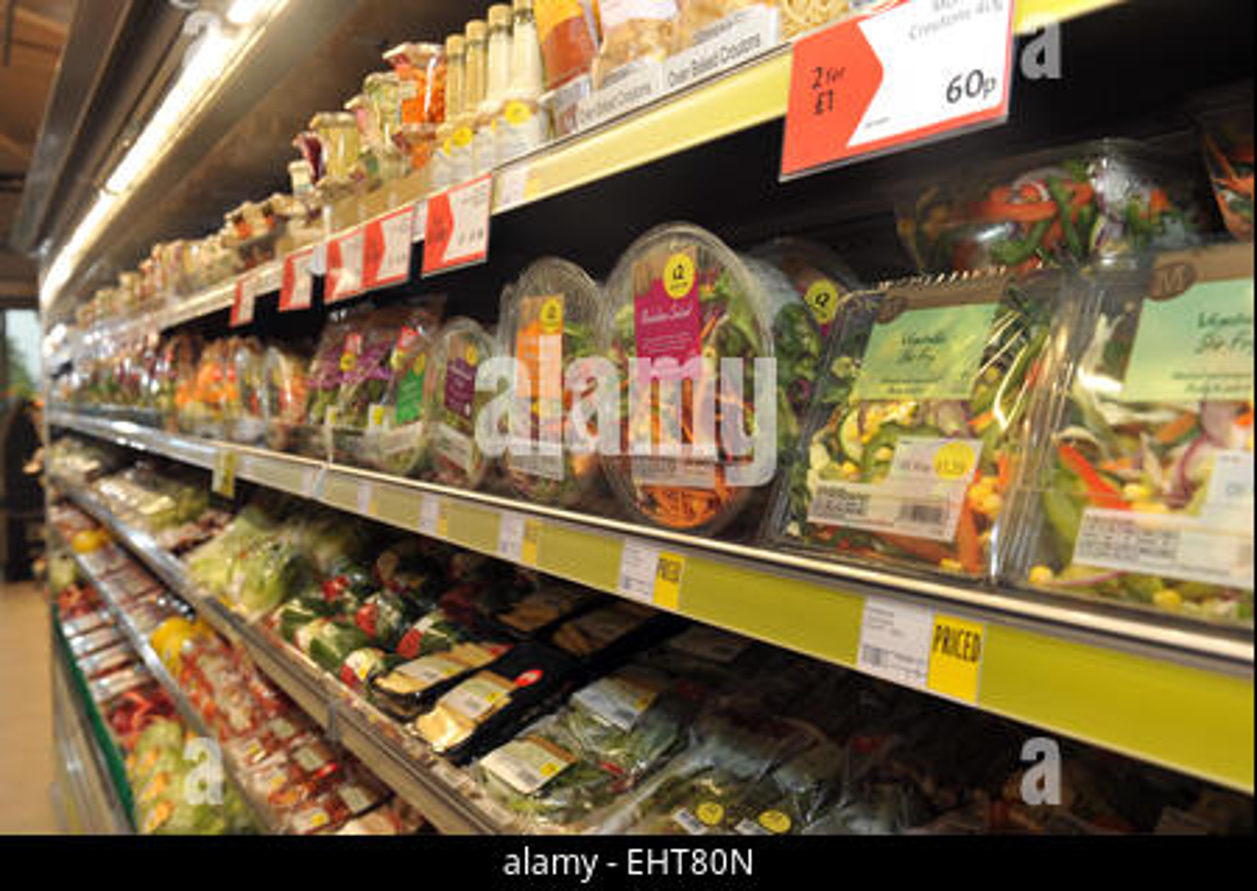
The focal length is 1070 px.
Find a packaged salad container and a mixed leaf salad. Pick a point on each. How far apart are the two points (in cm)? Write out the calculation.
Packaged salad container: at (923, 423), depth ≈ 66.9 cm
Mixed leaf salad: at (1051, 210), depth ≈ 70.9 cm
Offset across the image ≈ 17.2 cm
Depth offset = 70.9 - 66.9 = 4.0 cm
Distance = √(offset across the image² + depth offset²) = √(17.2² + 4.0²) = 17.7 cm
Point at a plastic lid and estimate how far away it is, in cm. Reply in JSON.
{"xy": [682, 328], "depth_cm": 82.5}
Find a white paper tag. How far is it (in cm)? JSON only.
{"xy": [895, 641], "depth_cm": 59.1}
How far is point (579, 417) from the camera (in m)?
0.92
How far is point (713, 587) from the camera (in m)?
0.71
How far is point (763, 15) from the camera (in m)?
0.73
